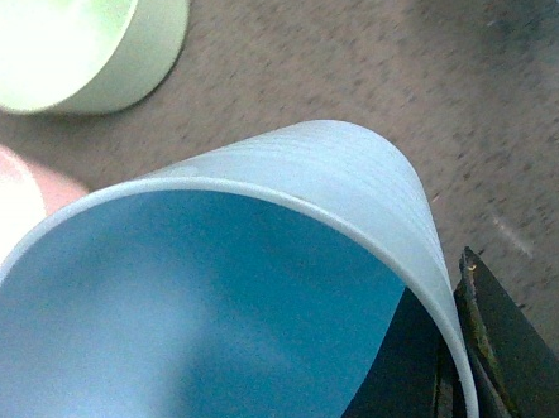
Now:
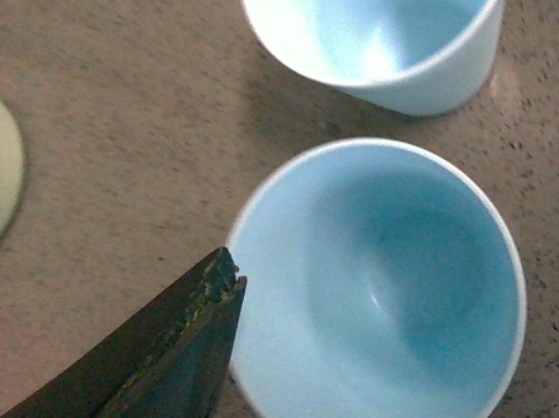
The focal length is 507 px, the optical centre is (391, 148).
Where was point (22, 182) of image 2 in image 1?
[181, 42]
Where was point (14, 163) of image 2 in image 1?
[180, 21]
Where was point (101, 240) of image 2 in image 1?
[248, 105]
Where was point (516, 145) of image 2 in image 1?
out of view
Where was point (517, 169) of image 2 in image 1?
out of view
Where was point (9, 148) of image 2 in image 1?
[179, 5]
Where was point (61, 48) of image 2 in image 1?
out of view
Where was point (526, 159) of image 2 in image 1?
out of view
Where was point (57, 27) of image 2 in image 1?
out of view
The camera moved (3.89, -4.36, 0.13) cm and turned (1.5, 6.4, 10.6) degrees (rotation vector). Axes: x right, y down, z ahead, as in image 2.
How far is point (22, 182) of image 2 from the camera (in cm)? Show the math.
In image 1: (181, 42)
Lens distortion: too large to triangulate
Estimated depth ~ 25.8 cm
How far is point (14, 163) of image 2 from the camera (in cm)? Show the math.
In image 1: (180, 21)
Lens distortion: too large to triangulate
Estimated depth ~ 25.0 cm
